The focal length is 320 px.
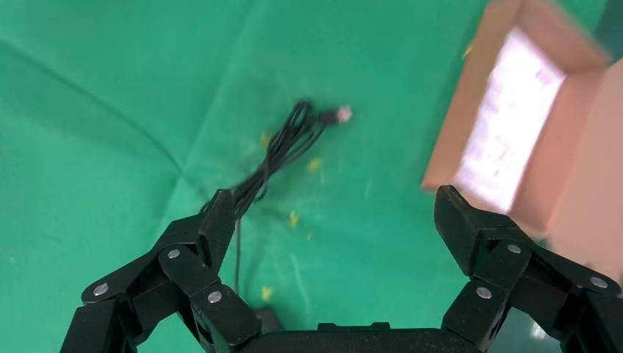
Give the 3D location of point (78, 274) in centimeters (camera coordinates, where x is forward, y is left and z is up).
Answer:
(25.9, 19.2, -7.7)

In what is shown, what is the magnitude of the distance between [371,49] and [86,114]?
0.270m

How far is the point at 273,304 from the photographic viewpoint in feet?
1.085

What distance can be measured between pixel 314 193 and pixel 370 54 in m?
0.159

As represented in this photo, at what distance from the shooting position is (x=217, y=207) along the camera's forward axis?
12.9 cm

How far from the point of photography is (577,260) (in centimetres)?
42.6

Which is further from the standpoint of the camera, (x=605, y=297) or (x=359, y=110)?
(x=359, y=110)

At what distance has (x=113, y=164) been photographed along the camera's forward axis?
0.260 m

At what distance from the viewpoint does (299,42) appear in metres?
0.308

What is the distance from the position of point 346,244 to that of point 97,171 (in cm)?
24.6

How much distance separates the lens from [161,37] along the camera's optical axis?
26.2cm

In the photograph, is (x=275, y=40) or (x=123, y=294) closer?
(x=123, y=294)

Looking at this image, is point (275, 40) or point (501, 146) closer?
point (275, 40)

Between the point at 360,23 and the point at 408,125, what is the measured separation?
12.3 cm

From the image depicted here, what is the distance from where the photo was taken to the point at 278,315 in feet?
1.097

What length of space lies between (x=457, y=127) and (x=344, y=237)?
0.183 metres

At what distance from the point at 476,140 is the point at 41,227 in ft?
1.494

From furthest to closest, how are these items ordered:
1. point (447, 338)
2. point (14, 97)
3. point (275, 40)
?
point (275, 40) → point (14, 97) → point (447, 338)

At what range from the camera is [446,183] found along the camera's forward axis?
359 mm

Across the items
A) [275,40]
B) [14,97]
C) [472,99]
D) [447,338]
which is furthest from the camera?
[472,99]

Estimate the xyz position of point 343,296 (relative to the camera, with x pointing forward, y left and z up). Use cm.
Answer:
(36.4, -3.4, -13.2)

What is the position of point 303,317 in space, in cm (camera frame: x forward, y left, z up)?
(34.7, 1.1, -14.9)

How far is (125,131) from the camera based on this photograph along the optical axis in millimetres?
260
